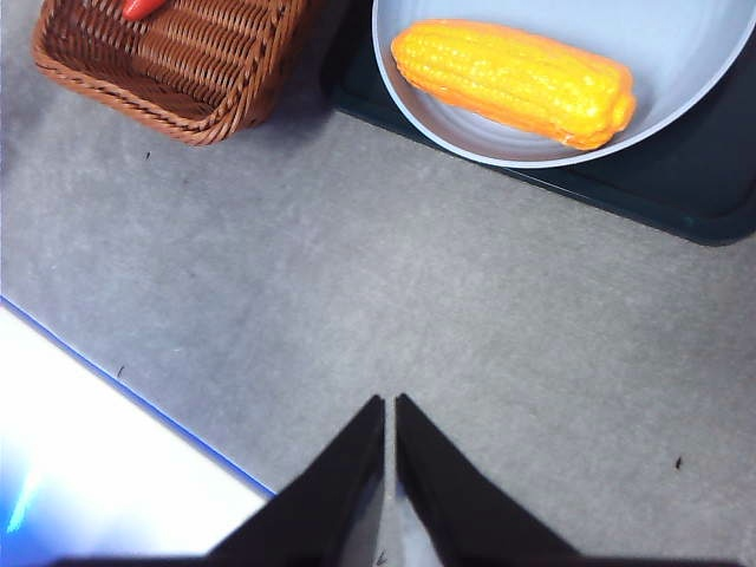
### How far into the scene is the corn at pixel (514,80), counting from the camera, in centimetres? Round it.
26 centimetres

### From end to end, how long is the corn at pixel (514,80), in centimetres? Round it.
13 centimetres

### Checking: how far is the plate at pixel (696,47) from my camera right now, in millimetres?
269 millimetres

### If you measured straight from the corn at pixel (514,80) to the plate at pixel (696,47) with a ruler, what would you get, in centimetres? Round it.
10 centimetres

